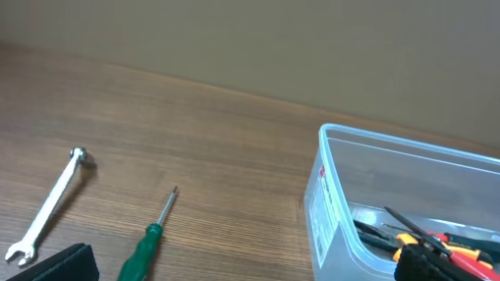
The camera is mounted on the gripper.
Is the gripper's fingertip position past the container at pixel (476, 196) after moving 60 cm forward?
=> yes
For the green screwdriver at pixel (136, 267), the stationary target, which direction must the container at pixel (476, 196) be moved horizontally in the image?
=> left
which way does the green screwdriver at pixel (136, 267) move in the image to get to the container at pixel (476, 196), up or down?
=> up
